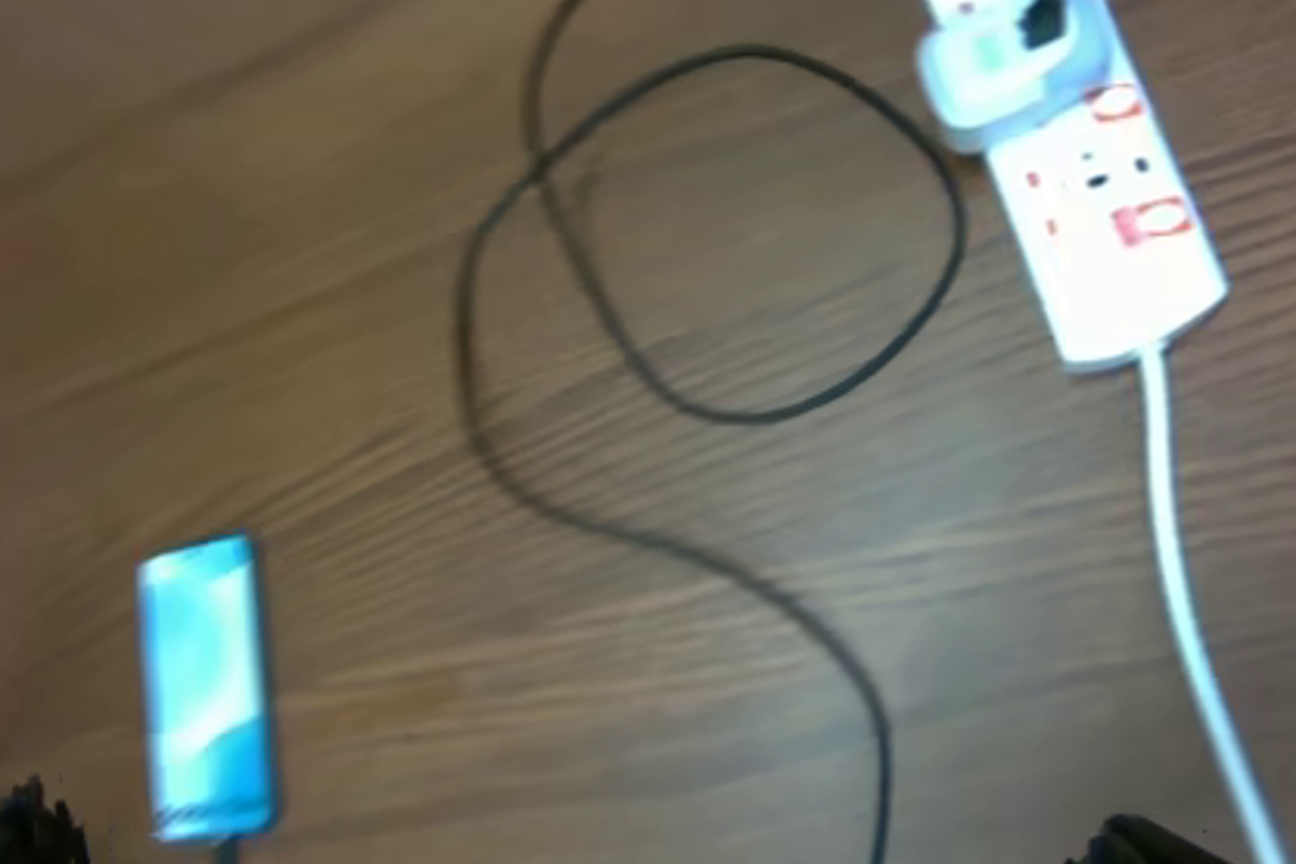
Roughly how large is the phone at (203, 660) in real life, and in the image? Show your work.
Real span: about 15.7 cm
Edge pixels: (194, 544), (218, 836)
Apparent span = sqrt((218 - 194)^2 + (836 - 544)^2) = 293 px
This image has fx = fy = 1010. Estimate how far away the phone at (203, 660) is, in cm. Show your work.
Depth = focal length * real span / apparent span = 1010 * 15.7 / 293 = 54.1 cm
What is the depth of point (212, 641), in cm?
54.8
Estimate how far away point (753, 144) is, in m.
0.489
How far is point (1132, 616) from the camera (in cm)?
40.2
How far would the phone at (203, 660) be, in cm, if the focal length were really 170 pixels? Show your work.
Depth = focal length * real span / apparent span = 170 * 15.7 / 293 = 9.1 cm
